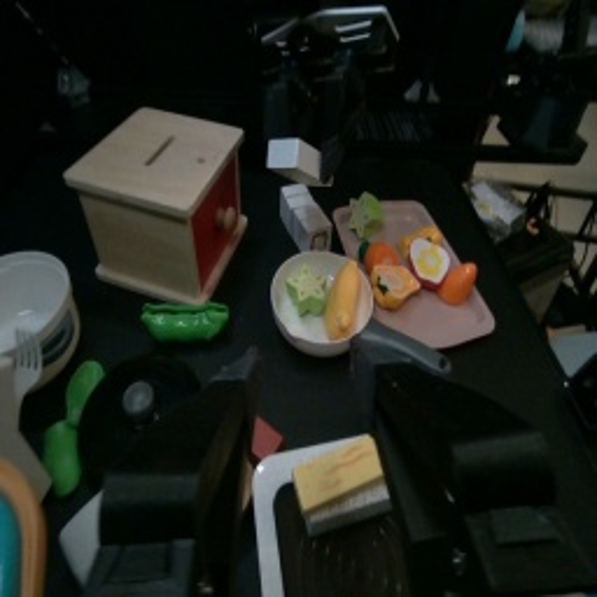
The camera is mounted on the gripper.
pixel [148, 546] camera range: 69 mm.
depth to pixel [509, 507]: 72 mm.
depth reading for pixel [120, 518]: 69 mm.
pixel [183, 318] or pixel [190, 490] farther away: Pixel [183, 318].
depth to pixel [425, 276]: 505 mm.
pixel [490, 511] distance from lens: 71 mm.
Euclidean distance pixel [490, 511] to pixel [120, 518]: 72 mm.
